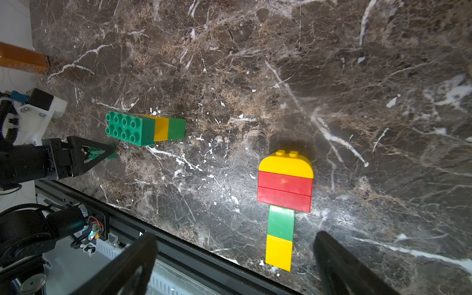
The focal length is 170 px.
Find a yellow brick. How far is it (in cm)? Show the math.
Position in the image: (279, 246)
Endpoints: (277, 267), (280, 238)
Span in the image = sqrt((280 - 277)^2 + (267 - 238)^2) = 29 px
True span ≈ 3.7 cm
Distance from the camera = focal length * true span / span in the image = 170 * 3.7 / 29 = 21.7 cm
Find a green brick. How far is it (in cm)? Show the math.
Position in the image: (281, 223)
Endpoints: (279, 237), (282, 207)
Span in the image = sqrt((282 - 279)^2 + (237 - 207)^2) = 30 px
True span ≈ 3.7 cm
Distance from the camera = focal length * true span / span in the image = 170 * 3.7 / 30 = 21.0 cm
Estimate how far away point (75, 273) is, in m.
0.50
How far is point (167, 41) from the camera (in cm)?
28.8
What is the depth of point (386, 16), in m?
0.17
